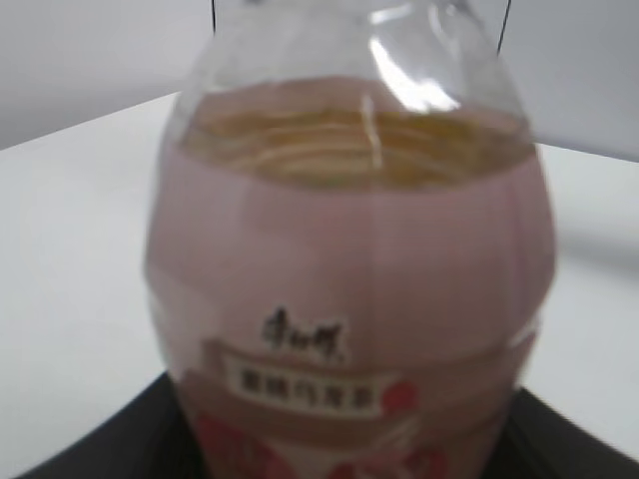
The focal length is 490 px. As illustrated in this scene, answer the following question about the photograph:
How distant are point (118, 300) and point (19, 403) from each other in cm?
7.9

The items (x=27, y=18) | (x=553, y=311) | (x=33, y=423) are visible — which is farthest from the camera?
(x=27, y=18)

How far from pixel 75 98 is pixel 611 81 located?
60.0 centimetres

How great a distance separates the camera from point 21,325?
0.904 feet

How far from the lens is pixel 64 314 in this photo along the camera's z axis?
0.286m

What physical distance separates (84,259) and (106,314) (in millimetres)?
62

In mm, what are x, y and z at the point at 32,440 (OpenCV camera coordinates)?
(-125, 95, 216)

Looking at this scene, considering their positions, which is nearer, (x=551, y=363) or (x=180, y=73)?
(x=551, y=363)

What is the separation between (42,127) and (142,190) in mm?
248

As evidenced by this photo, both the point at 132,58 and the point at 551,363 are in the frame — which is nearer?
the point at 551,363

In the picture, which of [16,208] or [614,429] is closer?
[614,429]

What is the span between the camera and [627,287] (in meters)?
0.332

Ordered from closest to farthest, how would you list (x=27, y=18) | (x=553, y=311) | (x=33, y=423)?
(x=33, y=423), (x=553, y=311), (x=27, y=18)

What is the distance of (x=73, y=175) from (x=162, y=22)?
0.316 m

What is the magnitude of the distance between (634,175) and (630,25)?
14.4 cm

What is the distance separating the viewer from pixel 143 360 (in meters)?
0.260

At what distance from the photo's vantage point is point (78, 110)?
0.608 meters

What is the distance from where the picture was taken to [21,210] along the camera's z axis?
0.380 metres

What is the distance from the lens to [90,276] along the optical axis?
0.317 meters

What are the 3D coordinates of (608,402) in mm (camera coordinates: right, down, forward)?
(145, 90, 249)

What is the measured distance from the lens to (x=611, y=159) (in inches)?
20.70

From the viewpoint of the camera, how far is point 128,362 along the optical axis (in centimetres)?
25.8

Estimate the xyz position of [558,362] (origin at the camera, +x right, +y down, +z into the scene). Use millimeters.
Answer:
(129, 76, 268)
